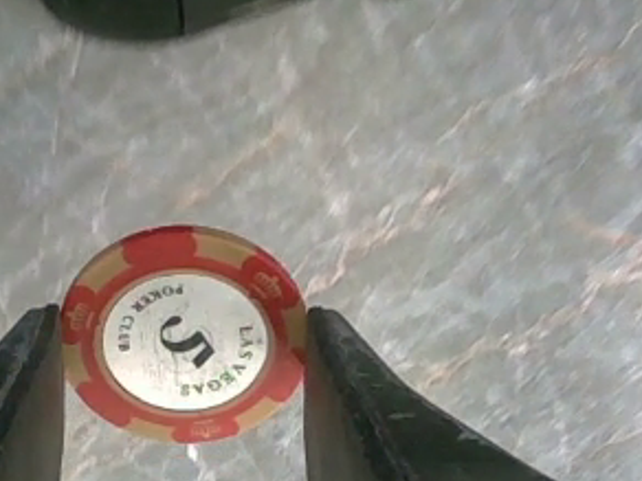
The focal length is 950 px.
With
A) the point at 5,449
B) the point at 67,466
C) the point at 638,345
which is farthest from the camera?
the point at 638,345

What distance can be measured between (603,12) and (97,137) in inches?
4.92

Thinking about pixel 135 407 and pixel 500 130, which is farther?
pixel 500 130

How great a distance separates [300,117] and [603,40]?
78 millimetres

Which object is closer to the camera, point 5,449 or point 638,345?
point 5,449

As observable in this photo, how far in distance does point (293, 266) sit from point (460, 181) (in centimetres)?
4.7

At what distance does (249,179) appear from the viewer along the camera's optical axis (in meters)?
0.22

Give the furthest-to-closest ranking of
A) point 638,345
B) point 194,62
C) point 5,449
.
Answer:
point 638,345, point 194,62, point 5,449

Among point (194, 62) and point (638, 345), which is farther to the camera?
point (638, 345)

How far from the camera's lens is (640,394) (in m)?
0.29

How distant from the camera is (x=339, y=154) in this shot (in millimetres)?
227

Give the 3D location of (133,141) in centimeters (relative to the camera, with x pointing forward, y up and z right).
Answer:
(20.8, 2.2, -4.2)

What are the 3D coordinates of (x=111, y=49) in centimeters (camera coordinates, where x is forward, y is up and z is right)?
(19.9, 4.1, -4.5)

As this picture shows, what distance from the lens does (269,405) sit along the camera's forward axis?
0.16m

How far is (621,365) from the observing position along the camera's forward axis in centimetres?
28.1

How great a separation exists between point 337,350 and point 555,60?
14.1cm

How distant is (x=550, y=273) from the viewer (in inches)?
10.25

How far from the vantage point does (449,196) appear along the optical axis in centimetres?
24.1

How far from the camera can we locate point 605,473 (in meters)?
0.29

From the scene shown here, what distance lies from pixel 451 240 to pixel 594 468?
0.09m

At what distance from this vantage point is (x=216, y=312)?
14.7 centimetres

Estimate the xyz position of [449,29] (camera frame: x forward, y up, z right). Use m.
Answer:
(0.225, 0.049, 0.029)

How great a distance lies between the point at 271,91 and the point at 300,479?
0.11 m
